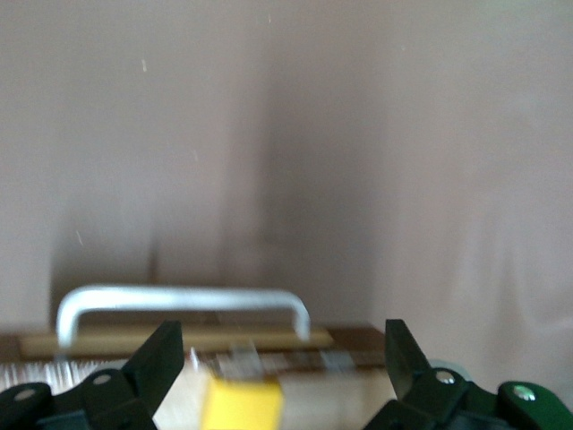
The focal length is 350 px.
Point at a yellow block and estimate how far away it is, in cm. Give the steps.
Pixel: (237, 405)
Edge pixels: (205, 402), (281, 407)
Size in the image = sqrt((281 - 205)^2 + (407 - 402)^2) = 76 px
Real size: about 5.4 cm
Distance = focal length * real size / size in the image = 350 * 5.4 / 76 = 24.9 cm
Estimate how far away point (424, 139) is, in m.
0.45
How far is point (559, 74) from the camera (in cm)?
49.7
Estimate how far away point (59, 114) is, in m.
0.34
